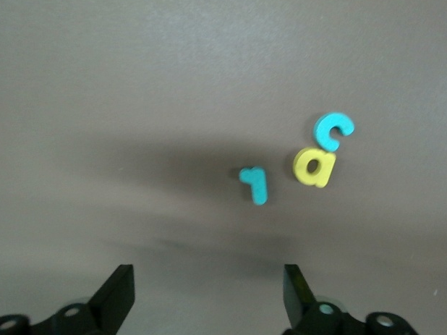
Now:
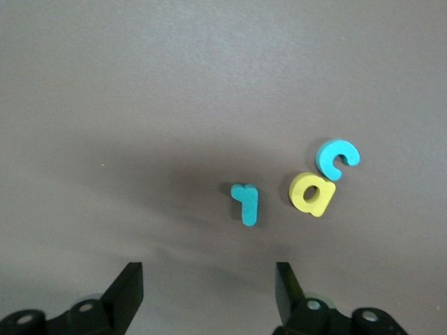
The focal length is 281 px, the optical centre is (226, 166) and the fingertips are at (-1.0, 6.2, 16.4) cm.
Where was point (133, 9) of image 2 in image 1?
[126, 24]
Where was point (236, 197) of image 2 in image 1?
[245, 180]
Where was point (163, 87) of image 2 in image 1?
[163, 90]
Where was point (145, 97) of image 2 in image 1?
[148, 102]
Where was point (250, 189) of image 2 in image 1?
[257, 171]
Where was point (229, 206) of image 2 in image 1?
[240, 189]
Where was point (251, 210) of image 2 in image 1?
[260, 190]
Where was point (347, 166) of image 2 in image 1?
[343, 136]
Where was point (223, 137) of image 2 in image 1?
[225, 127]
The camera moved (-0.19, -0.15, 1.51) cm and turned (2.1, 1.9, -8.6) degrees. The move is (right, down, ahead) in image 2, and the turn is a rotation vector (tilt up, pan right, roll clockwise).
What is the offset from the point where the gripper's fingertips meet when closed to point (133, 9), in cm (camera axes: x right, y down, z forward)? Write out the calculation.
Same point in image 1: (126, 24)
Lens distortion: small
Without the rotation = (126, 24) rotated by (-2.1, -1.9, 8.6) degrees = (139, 21)
Shift in y = 21 − 9 = 12 px
Pixels from centre = 21 − 166 = -145 px
Depth = (focal length × move down − pixels from centre × move ahead) / shift = (281 × (-0.15) − (-145) × 1.51) / 12 = (-42.15 − (-218.95)) / 12 = 176.8 / 12 = 14.7 cm
Right of the camera ≈ -5.0 cm
Down from the camera ≈ -8.3 cm
From the fingertips = (right, down, depth) − fingertips = (-5.0, -8.3, 14.7) − (-1.0, 6.2, 16.4) = (-4.0, -14.5, -1.7) cm
Is that point where the fingertips would close? no
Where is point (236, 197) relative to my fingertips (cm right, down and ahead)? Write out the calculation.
Same point in image 1: (245, 180)
Lens distortion: small
Without the rotation = (245, 180) rotated by (-2.1, -1.9, 8.6) degrees = (233, 192)
Shift in y = 192 − 197 = -5 px, too small to triangulate
Depth by eye ≈ 17.3 cm
Right of the camera = (x − centre x) × depth / focal length = (236 − 226) × 17.3 / 281 = 0.6 cm
Down from the camera = (y − centre y) × depth / focal length = (197 − 166) × 17.3 / 281 = 1.9 cm
From the fingertips = (right, down, depth) − fingertips = (0.6, 1.9, 17.3) − (-1.0, 6.2, 16.4) = (1.6, -4.3, 0.9) cm
Is that point where the fingertips would close? no
